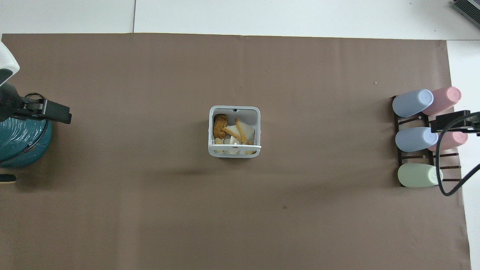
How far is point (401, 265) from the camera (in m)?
0.82
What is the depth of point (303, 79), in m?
0.92
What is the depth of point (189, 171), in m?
0.86
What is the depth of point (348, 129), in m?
0.89
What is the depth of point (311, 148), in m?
0.88
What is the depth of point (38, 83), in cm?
89.7
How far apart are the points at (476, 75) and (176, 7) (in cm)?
110.9
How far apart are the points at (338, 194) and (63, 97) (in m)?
0.99
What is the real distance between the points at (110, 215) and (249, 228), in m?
0.45
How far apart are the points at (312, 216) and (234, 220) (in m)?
0.26
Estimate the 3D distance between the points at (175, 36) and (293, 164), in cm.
61.6
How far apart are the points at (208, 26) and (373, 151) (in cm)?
73.1
